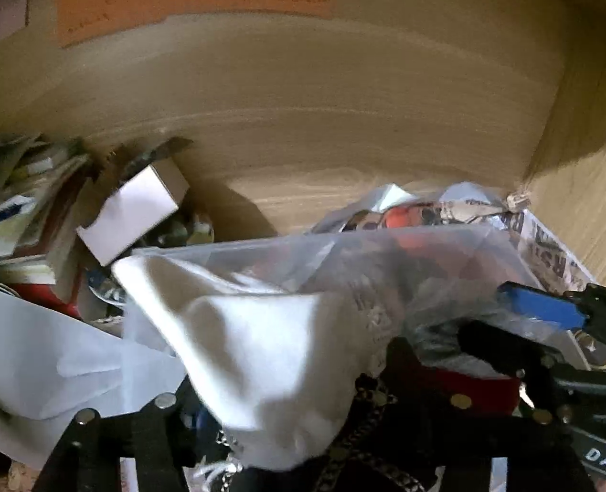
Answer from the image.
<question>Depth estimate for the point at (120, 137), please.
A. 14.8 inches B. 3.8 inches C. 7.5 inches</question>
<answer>C.</answer>
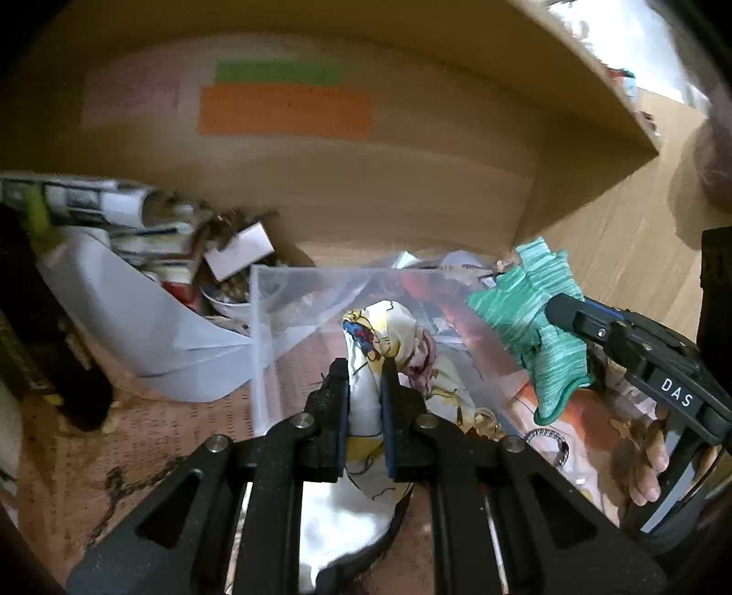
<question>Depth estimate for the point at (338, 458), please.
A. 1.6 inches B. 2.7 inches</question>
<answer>B.</answer>
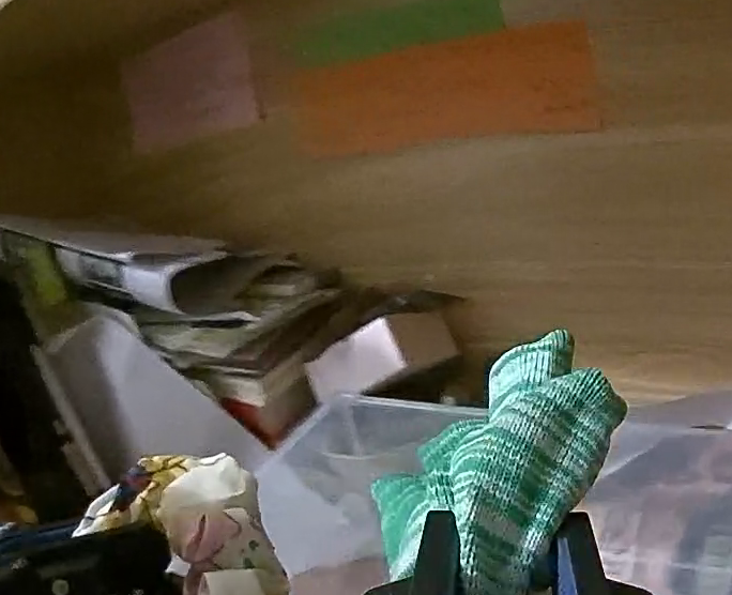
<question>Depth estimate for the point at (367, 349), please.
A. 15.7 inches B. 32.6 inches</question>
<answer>A.</answer>
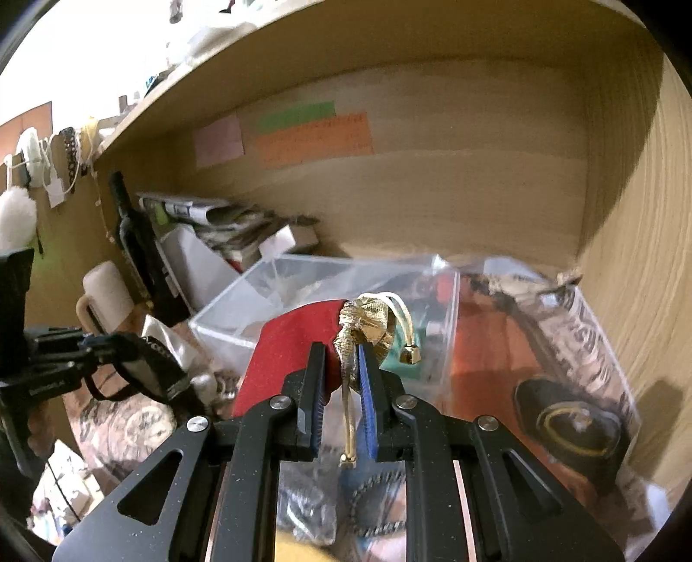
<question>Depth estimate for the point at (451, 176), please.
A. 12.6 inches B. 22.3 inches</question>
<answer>A.</answer>
